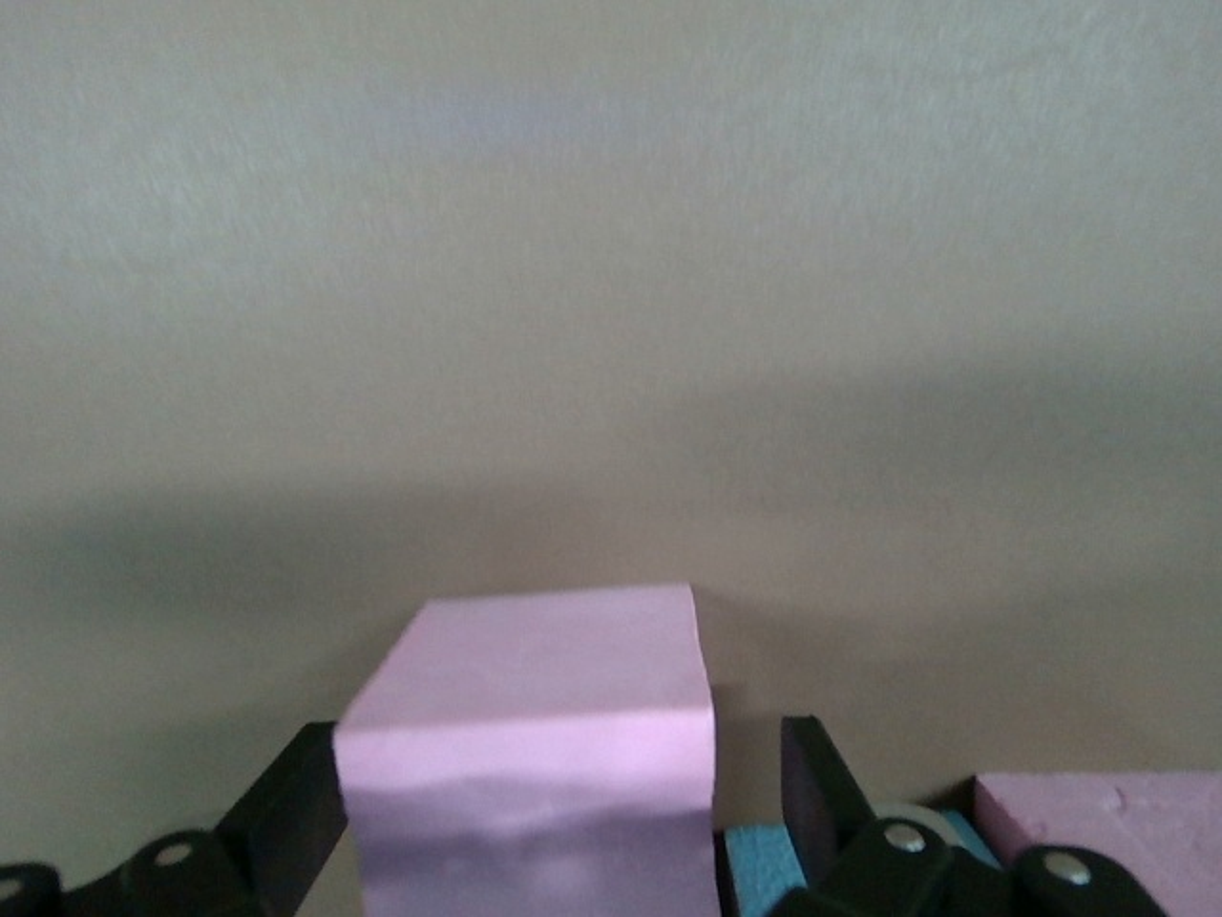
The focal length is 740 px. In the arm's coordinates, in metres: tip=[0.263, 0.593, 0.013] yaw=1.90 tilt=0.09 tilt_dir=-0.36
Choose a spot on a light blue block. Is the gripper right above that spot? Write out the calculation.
Light blue block: pixel (755, 860)
Where the gripper would land: (567, 730)
Offset right in the image ~ 0.043 m
Offset up in the image ~ -0.036 m
Image right, in the arm's axes = (cos(yaw), sin(yaw)) = (cos(1.90), sin(1.90)) = (-0.323, 0.946)
Image up, in the arm's axes = (-sin(yaw), cos(yaw)) = (-0.946, -0.323)
Move = offset right * image right + offset up * image up = 0.043 * (-0.323, 0.946) + (-0.036) * (-0.946, -0.323) = (0.020, 0.052) m
Target = tip + move = (0.263, 0.593) + (0.020, 0.052) = (0.283, 0.645) m
Distance to move = sqrt(0.020**2 + 0.052**2) = 0.056 m
Lined up (within 0.02 m)? 0.056 >= 0.02, so no
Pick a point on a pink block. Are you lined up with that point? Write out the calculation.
Pink block: pixel (535, 707)
Where the gripper would land: (567, 730)
Offset right in the image ~ 0.000 m
Offset up in the image ~ 0.027 m
Image right, in the arm's axes = (cos(yaw), sin(yaw)) = (cos(1.90), sin(1.90)) = (-0.323, 0.946)
Image up, in the arm's axes = (-sin(yaw), cos(yaw)) = (-0.946, -0.323)
Move = offset right * image right + offset up * image up = 0.000 * (-0.323, 0.946) + 0.027 * (-0.946, -0.323) = (-0.026, -0.009) m
Target = tip + move = (0.263, 0.593) + (-0.026, -0.009) = (0.237, 0.584) m
Distance to move = sqrt((-0.026)**2 + (-0.009)**2) = 0.028 m
Lined up (within 0.02 m)? 0.028 >= 0.02, so no
